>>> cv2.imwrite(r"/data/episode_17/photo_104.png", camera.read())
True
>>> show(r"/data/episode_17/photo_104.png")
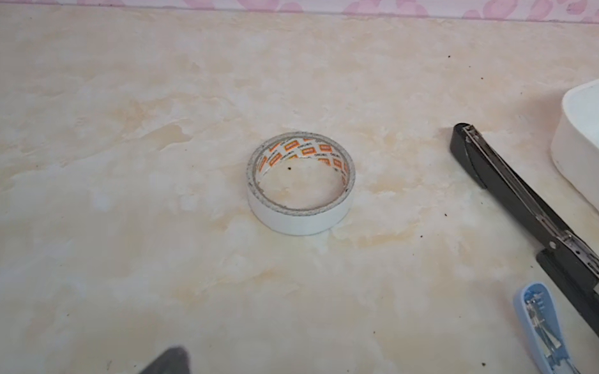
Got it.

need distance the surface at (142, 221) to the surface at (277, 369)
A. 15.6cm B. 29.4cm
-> A.
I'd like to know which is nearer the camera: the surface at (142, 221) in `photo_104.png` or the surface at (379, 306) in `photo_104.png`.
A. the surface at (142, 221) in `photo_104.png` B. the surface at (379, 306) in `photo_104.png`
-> B.
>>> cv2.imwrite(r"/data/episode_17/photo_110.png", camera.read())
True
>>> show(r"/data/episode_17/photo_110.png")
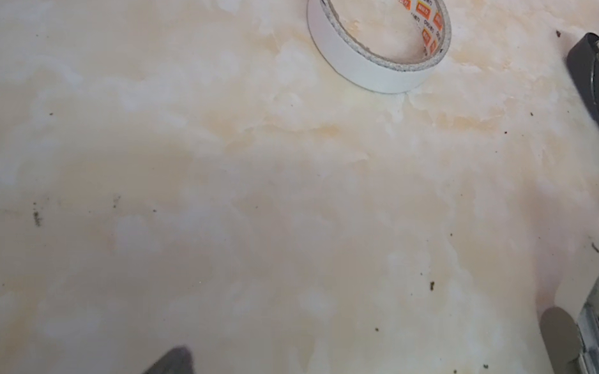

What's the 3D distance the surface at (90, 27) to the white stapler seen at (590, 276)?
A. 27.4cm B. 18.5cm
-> A.
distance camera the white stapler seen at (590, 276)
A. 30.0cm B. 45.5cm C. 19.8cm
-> C.
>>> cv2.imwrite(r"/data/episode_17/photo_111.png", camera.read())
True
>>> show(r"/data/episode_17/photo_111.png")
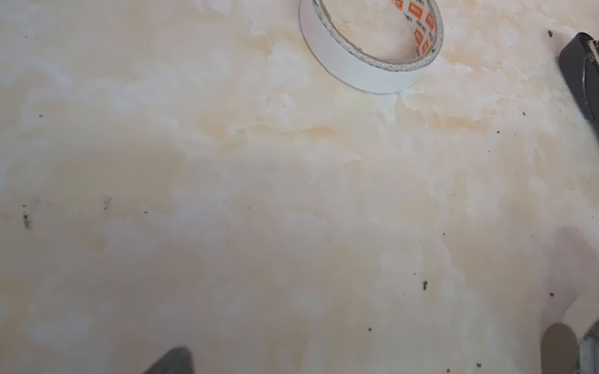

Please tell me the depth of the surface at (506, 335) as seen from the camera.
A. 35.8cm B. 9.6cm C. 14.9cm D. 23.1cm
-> D.
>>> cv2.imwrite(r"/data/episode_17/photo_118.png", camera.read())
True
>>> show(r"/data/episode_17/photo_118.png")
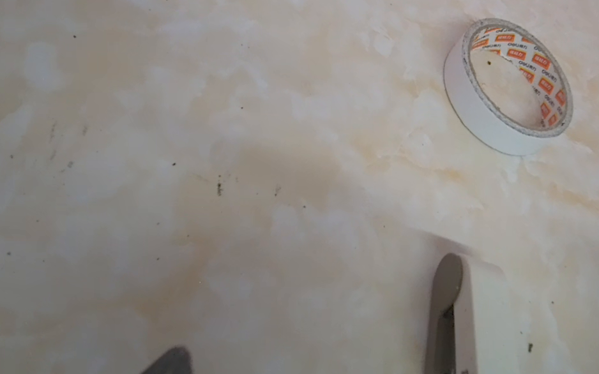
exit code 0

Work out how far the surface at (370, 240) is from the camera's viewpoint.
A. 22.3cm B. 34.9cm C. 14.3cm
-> A.
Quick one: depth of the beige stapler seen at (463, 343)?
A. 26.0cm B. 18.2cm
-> B.
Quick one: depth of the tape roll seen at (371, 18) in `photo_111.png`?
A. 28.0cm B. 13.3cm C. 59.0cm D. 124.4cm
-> A.
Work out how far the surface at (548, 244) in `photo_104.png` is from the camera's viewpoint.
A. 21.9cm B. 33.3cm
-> B.
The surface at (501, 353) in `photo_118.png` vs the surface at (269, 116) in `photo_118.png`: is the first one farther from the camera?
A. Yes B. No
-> B.
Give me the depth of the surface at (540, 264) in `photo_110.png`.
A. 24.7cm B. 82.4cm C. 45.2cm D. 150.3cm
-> A.
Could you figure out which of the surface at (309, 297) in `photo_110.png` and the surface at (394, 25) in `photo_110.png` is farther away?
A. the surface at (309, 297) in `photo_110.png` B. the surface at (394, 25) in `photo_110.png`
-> B.
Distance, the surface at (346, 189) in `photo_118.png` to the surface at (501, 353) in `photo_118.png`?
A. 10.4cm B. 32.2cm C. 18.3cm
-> A.
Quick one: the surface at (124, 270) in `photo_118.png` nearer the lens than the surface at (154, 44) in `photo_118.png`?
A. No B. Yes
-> B.
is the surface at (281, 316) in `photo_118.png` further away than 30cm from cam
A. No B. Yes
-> A.
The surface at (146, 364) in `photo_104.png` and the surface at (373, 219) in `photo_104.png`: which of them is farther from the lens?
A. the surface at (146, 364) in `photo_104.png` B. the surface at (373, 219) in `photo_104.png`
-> B.
